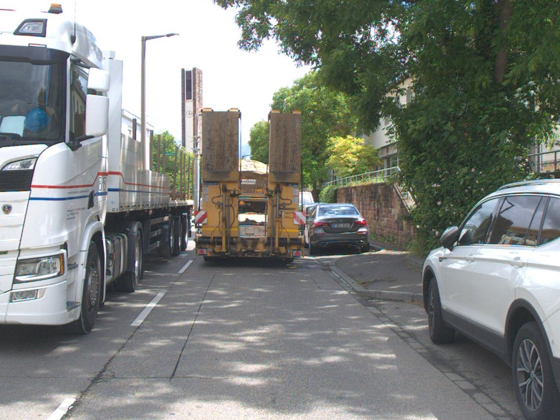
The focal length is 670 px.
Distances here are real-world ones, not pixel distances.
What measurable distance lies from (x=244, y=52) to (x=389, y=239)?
24.3 feet

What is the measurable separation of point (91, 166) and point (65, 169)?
0.72m

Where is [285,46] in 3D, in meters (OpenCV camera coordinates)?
(0.12, -3.57, 15.32)

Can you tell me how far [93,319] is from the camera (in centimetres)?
780

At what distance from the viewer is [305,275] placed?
14.3 metres

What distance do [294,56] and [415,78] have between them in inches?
117

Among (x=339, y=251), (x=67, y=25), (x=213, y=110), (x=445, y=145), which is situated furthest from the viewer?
(x=339, y=251)

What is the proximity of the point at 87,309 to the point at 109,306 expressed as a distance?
1.42m

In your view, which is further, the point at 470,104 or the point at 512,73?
the point at 470,104

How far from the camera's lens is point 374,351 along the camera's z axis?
6.96m

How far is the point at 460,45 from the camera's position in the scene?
1335cm

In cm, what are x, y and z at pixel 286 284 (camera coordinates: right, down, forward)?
(12, 134, 1271)

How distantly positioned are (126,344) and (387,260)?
31.7ft

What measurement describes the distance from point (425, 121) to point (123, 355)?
26.4ft

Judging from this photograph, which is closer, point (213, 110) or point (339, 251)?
point (213, 110)

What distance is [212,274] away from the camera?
1431 cm

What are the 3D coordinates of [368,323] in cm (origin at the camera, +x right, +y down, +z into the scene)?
(114, 140, 869)

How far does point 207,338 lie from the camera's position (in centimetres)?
772

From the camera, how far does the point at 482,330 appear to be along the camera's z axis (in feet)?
19.3

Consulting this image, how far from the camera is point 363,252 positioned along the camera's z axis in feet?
65.9

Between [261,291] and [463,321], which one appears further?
[261,291]

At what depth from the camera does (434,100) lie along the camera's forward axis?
43.7ft

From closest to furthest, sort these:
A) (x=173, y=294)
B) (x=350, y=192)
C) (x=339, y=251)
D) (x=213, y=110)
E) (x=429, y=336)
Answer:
(x=429, y=336)
(x=173, y=294)
(x=213, y=110)
(x=339, y=251)
(x=350, y=192)
